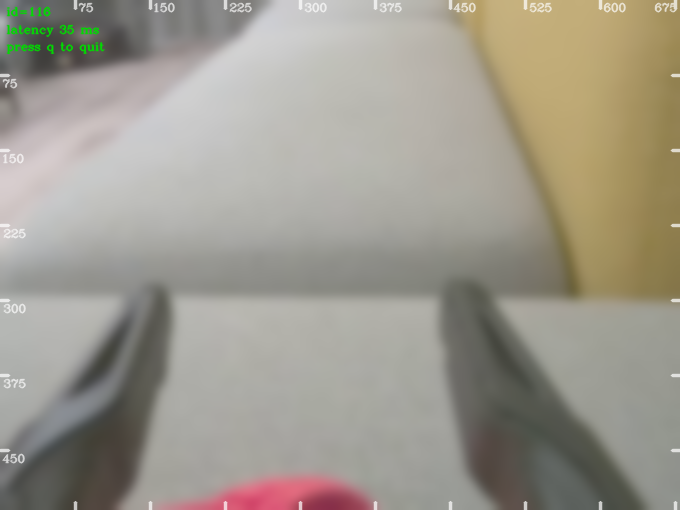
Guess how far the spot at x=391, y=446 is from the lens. 30.5 centimeters
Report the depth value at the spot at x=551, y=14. 72.6 centimeters
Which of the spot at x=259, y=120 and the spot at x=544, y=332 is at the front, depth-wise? the spot at x=544, y=332
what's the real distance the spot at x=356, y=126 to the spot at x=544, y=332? 44.5 centimeters
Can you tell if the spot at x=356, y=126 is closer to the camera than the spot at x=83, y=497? no
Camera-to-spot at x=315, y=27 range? 145.2 centimeters
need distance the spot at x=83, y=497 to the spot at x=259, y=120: 78.1 centimeters
